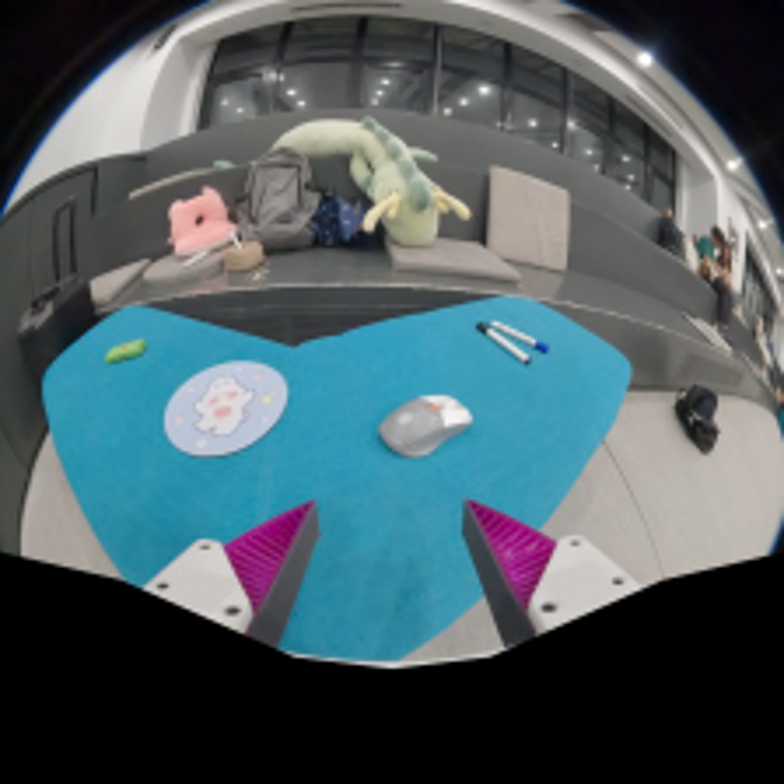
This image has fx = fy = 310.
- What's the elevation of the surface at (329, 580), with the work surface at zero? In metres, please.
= 0.000
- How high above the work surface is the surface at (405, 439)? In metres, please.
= 0.026
